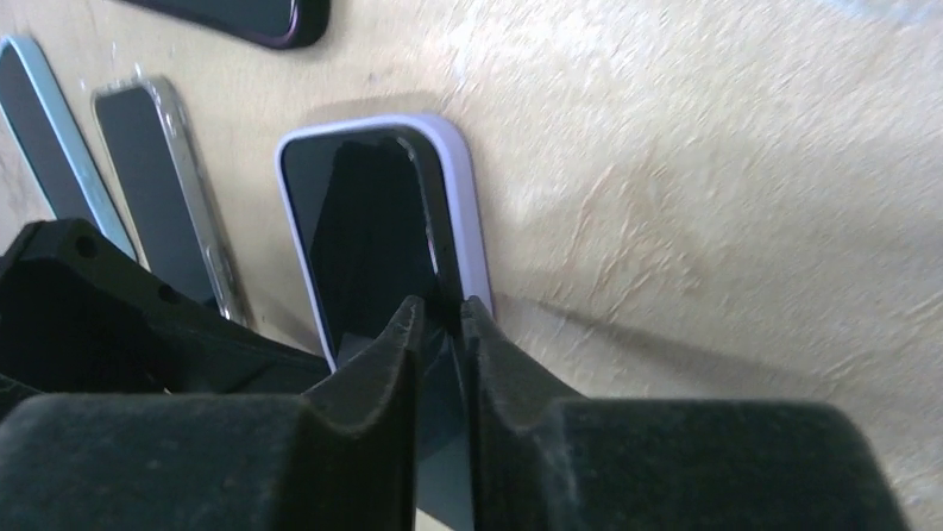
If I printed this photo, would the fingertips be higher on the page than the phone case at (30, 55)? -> no
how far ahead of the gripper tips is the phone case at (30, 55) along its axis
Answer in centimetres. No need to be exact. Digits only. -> 19
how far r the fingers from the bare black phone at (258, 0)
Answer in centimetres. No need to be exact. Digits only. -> 11
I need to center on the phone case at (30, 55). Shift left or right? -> left
